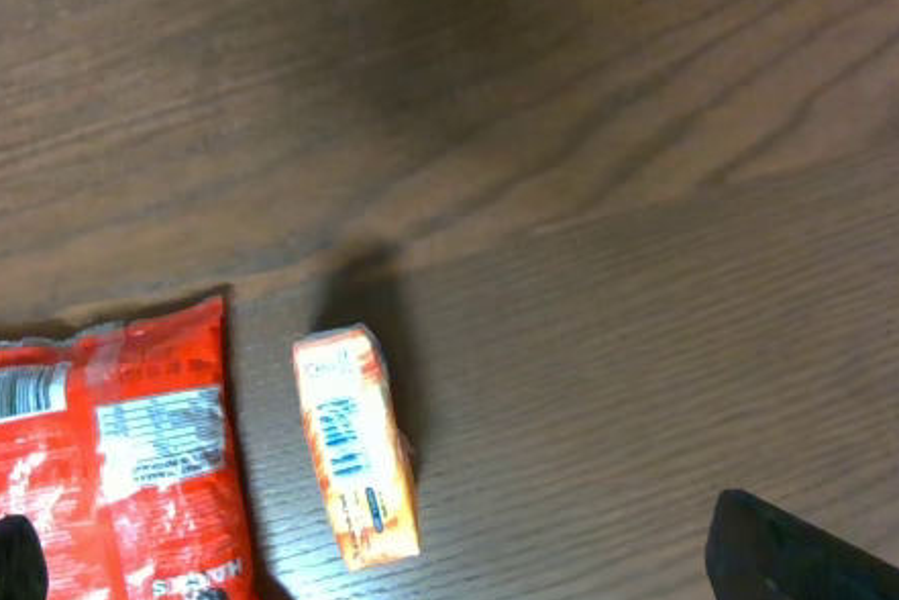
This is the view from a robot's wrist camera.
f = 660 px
**Suppose I mirror this picture across its vertical axis. Would the barcode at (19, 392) then appear on the left or right? Answer in JSON.**
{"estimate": "right"}

**Suppose the barcode gets nudged to the left in the picture; would it end up more centred? Answer in JSON.**
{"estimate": "no"}

